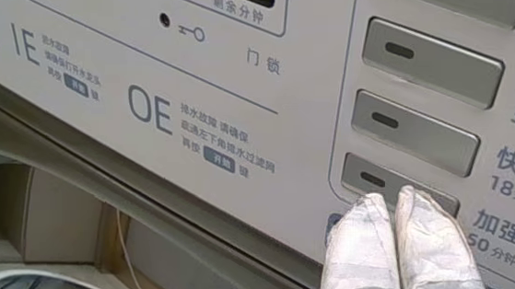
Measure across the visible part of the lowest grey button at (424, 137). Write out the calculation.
Actual size ~ 2.8 cm
Opposite edges: (355, 108), (473, 158)
Size in the image = sqrt((473 - 355)**2 + (158 - 108)**2) = 128 px
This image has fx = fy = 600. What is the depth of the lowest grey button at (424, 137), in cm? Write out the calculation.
Depth = focal length * actual size / size in the image = 600 * 2.8 / 128 = 13.1 cm
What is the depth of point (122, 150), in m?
0.186
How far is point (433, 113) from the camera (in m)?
0.122
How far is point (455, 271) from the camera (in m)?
0.101
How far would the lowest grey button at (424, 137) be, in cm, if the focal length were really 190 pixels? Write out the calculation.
Depth = focal length * actual size / size in the image = 190 * 2.8 / 128 = 4.2 cm
